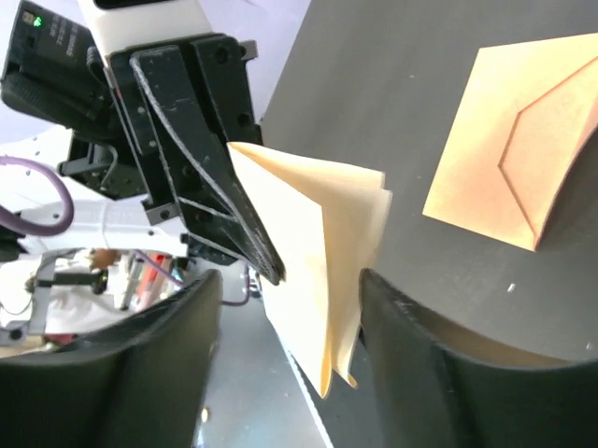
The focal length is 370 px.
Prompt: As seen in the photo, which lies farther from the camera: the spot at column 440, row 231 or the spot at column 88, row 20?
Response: the spot at column 440, row 231

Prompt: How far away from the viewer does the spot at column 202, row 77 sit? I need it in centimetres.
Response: 18 centimeters

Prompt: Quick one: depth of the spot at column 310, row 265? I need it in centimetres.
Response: 15 centimeters

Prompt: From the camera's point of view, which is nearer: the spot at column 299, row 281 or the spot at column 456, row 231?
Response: the spot at column 299, row 281

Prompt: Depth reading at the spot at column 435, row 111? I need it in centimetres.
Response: 37 centimeters

